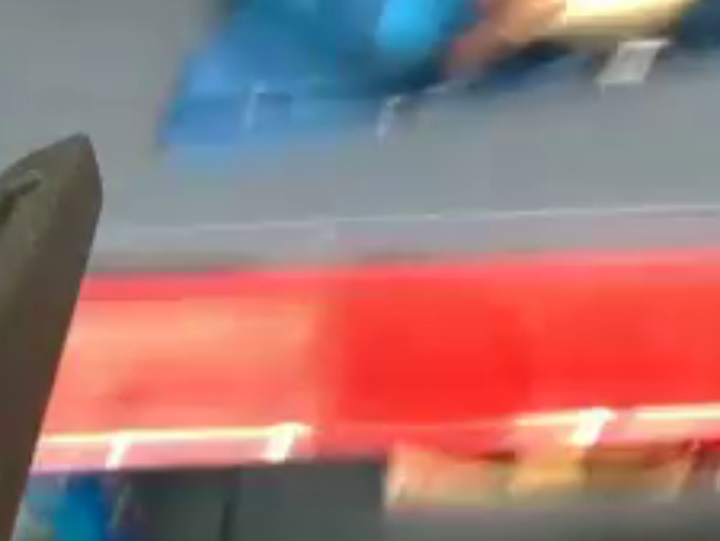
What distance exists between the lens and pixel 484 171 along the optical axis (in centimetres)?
23.0

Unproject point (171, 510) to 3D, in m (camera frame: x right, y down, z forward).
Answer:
(-0.106, 0.136, 0.614)

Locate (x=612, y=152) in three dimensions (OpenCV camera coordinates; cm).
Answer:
(5.7, -2.7, 23.0)

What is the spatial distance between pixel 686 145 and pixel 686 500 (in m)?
0.411

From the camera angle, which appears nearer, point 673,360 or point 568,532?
point 673,360

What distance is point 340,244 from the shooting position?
8.71 inches

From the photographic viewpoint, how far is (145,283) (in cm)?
22.5

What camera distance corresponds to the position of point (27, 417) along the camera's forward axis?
10.5 cm

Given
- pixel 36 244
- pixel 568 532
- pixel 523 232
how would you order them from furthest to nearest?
1. pixel 568 532
2. pixel 523 232
3. pixel 36 244

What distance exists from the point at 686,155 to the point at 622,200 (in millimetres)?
21

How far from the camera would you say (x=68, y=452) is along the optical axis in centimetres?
24.1

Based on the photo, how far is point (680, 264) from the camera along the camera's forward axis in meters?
0.215

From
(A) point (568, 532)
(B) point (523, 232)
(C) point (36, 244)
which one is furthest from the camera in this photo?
(A) point (568, 532)

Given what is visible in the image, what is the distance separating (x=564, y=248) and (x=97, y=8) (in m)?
0.148

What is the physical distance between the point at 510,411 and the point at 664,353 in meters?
0.036

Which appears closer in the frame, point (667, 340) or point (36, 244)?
point (36, 244)

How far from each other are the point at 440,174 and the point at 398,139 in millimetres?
16

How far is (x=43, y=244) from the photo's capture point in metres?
0.108

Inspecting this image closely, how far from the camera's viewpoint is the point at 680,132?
0.761ft

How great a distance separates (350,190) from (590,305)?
57 millimetres

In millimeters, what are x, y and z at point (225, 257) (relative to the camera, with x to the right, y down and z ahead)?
(-28, -3, 223)

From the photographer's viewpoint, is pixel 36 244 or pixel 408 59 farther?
pixel 408 59

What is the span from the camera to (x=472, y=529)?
0.592 meters
